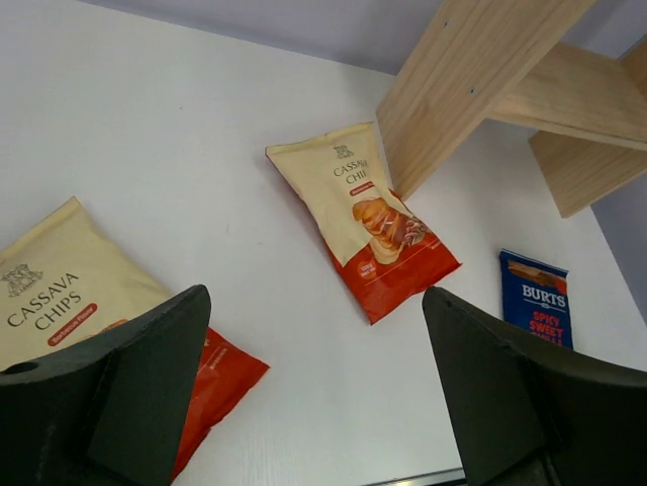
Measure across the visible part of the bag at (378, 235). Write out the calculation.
True size ≈ 26.2 cm
Edges: (317, 138), (414, 293)
Apparent size = √((414 − 317)² + (293 − 138)²) = 183 px
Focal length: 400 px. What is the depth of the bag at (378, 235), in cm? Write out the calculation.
Depth = focal length × true size / apparent size = 400 × 26.2 / 183 = 57.3 cm
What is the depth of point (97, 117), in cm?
52.6
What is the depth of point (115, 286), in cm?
39.3
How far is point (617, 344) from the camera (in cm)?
68.0
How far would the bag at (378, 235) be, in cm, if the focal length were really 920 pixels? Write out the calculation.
Depth = focal length × true size / apparent size = 920 × 26.2 / 183 = 131.7 cm
